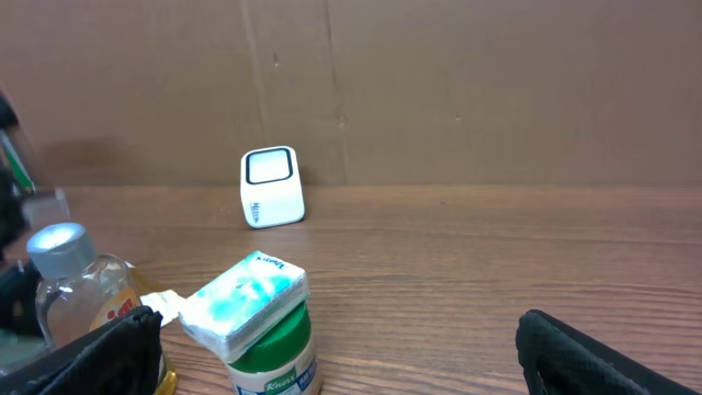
the teal packet lateral side	left
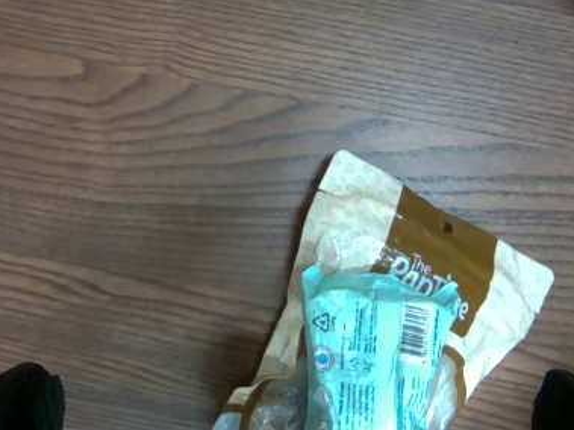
the teal packet lateral side	right
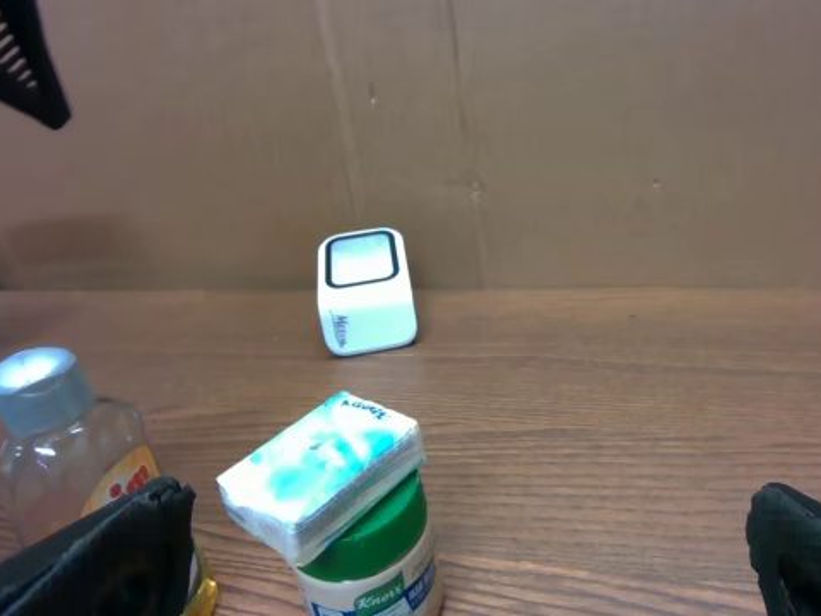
the jar at <370, 575> lateral side	left
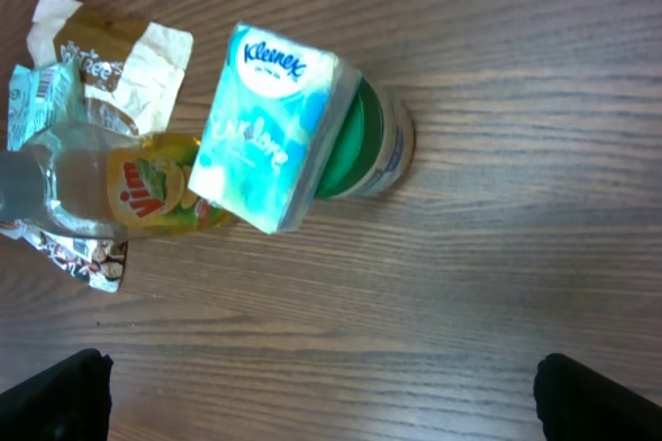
the green-lidded jar lateral side	right
